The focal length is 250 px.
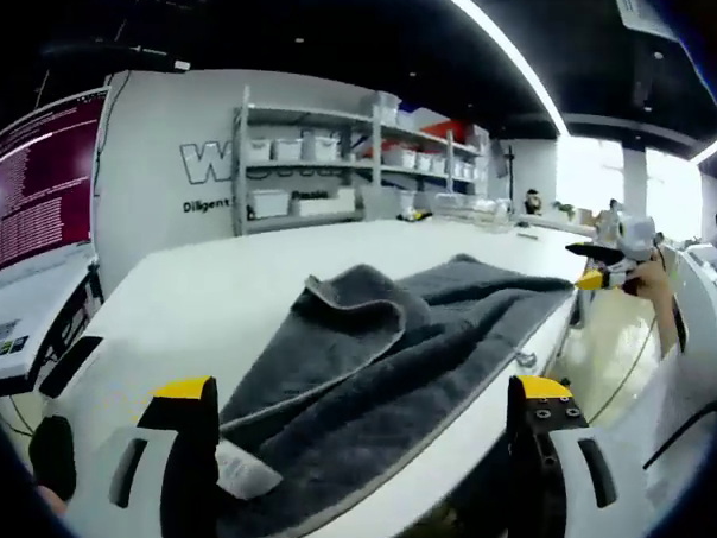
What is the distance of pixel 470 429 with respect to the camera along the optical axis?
15.8 cm

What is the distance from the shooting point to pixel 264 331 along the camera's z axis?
31.2cm

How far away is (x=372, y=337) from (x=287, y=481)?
17.4cm

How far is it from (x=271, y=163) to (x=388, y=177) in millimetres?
2158

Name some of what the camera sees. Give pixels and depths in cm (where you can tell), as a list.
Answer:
- white tag (246, 473)
- white table (203, 307): 37.7 cm
- dark screen (36, 176)
- dark grey towel (392, 355): 22.4 cm

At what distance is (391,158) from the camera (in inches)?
130.45

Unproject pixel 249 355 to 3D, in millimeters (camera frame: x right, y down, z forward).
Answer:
(-126, 100, 260)

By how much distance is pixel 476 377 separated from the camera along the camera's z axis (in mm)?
218

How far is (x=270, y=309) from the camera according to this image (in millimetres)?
376

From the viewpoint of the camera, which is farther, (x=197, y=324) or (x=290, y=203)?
(x=290, y=203)

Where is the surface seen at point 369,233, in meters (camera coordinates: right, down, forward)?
(0.048, -0.153, 1.075)

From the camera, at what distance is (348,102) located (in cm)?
310.0

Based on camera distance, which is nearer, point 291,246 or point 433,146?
point 291,246

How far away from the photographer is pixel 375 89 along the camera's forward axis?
10.830 feet

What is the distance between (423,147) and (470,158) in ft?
4.882

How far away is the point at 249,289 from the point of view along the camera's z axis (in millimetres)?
460

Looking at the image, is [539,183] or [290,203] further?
[539,183]

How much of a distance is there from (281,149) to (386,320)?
8.139ft
